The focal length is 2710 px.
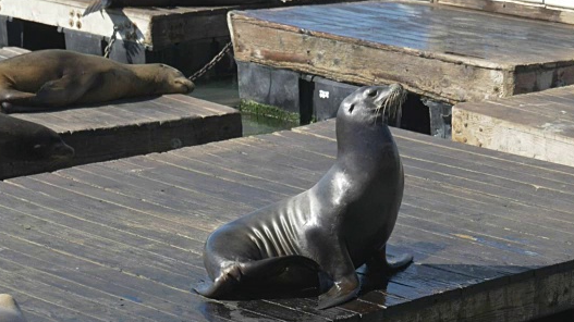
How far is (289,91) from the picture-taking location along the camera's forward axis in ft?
56.7

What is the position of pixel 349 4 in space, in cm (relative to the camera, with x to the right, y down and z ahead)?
(43, -107, 1855)

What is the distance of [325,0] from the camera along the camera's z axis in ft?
67.0

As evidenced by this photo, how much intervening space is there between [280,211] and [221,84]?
12.3 metres

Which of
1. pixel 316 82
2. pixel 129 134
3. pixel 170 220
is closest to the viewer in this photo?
pixel 170 220

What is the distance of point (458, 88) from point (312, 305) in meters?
6.60

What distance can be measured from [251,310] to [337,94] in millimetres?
8581

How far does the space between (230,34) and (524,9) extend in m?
2.50

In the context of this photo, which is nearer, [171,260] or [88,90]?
[171,260]

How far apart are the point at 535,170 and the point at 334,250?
135 inches

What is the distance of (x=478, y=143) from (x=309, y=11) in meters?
5.61

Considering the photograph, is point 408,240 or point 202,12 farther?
point 202,12

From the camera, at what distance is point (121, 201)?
1023cm

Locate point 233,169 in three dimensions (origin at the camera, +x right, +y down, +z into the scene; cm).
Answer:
(-22, 3, 1116)

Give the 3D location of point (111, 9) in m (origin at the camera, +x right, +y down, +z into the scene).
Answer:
(-1.25, -1.09, 19.38)

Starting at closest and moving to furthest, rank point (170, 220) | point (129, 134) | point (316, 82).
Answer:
point (170, 220), point (129, 134), point (316, 82)

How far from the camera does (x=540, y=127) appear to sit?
470 inches

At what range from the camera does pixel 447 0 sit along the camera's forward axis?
721 inches

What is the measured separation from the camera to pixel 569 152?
38.1 feet

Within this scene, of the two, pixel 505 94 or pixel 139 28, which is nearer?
pixel 505 94

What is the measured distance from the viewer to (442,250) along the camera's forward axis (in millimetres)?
8873

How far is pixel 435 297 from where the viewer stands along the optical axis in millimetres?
8052

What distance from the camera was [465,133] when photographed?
12.5m
